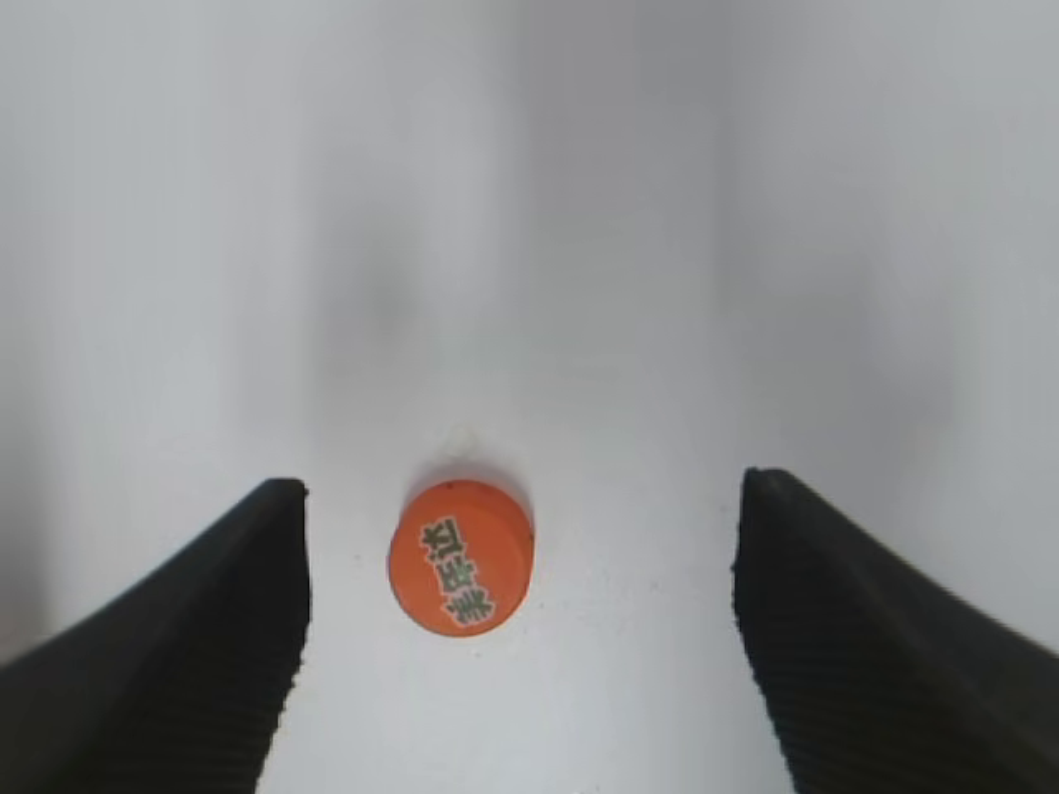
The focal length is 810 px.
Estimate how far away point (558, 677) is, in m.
0.17
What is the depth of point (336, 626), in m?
0.17
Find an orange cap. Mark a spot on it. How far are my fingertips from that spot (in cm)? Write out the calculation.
Where the fingertips would meet: at (525, 536), depth ≈ 12.1 cm
Orange cap: at (460, 550), depth ≈ 15.2 cm
Ahead = object depth - fingertip depth = 15.2 - 12.1 = 3.1 cm
Right of the fingertips ≈ -1.2 cm
Down from the fingertips ≈ 0.9 cm
Distance = √(ahead² + right² + down²) = √(3.1² + (-1.2)² + 0.9²) = 3.4 cm
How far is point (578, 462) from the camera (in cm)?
16.6
